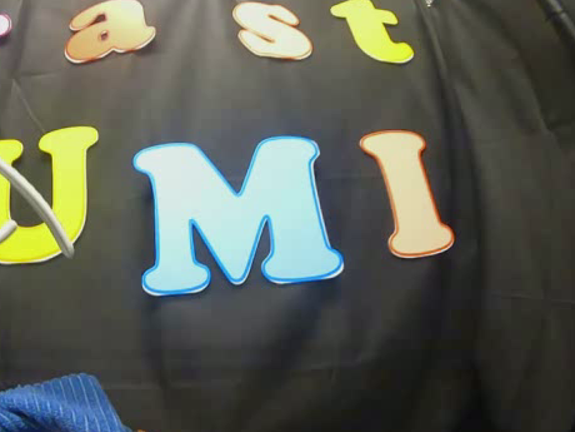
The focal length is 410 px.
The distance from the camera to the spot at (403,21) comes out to 100 centimetres.
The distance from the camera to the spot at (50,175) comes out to 64 centimetres.
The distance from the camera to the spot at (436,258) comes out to 75 centimetres.
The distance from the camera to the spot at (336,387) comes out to 63 centimetres.
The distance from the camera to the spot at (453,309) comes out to 74 centimetres.
